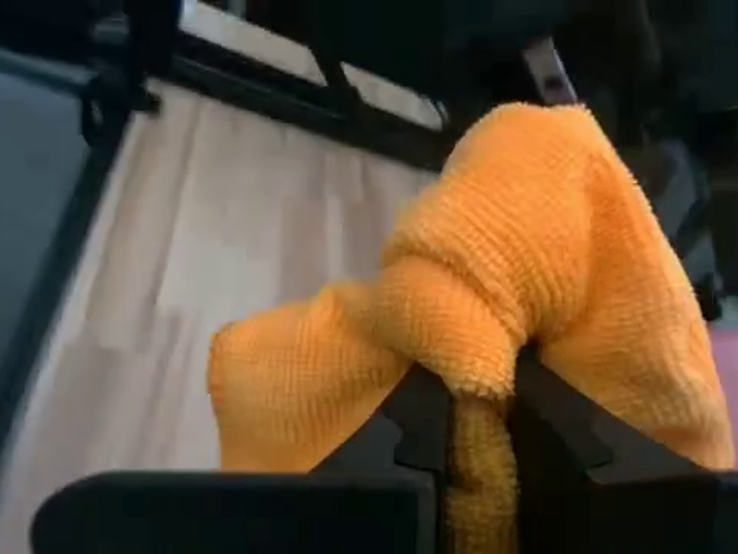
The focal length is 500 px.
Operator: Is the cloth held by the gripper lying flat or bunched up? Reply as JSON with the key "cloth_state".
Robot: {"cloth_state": "bunched up"}
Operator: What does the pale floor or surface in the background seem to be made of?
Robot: It seems to be made of wood or a wood-look material.
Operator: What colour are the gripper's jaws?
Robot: Black
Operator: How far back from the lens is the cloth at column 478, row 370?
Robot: 83 mm.
